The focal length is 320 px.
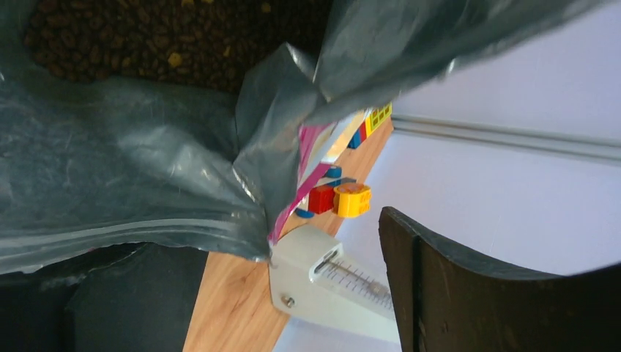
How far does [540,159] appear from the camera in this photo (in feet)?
1.82

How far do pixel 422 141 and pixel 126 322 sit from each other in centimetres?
66.3

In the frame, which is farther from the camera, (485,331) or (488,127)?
(488,127)

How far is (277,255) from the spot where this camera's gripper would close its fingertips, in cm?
28.0

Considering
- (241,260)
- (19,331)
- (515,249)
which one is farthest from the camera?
(515,249)

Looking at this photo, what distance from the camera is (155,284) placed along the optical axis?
0.313ft

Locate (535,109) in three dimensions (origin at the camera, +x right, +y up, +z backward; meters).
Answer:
(0.386, 0.109, -0.526)

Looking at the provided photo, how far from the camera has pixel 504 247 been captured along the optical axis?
0.48m

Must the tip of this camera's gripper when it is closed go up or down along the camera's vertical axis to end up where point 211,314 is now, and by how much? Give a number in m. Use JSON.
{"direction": "down", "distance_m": 0.144}

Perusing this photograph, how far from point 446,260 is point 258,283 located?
1.230 ft

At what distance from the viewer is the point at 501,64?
0.49 m

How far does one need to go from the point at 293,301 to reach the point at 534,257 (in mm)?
362

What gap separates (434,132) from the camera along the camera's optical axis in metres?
0.66

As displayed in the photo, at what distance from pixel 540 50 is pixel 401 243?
1.647 ft

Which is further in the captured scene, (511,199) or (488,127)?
(488,127)

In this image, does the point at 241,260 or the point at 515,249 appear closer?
the point at 241,260

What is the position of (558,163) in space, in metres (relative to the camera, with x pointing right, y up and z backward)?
(0.436, 0.019, -0.540)

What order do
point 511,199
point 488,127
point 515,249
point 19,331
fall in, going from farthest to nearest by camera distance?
point 488,127 → point 511,199 → point 515,249 → point 19,331

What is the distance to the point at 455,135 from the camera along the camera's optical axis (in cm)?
63.3

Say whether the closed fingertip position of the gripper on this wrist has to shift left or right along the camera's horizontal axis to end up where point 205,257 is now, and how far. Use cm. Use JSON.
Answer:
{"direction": "left", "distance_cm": 4.0}

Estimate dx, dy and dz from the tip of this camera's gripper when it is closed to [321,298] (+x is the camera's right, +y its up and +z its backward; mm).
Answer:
(23, -136, -241)

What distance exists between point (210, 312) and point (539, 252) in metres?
0.47

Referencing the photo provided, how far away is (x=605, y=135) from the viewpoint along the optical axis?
1.650 feet

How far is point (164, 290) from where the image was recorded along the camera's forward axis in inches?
3.98

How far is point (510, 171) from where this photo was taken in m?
0.56

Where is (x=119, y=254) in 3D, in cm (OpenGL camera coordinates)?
(-5.2, -2.2, -8.7)

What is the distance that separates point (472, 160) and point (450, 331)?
599 mm
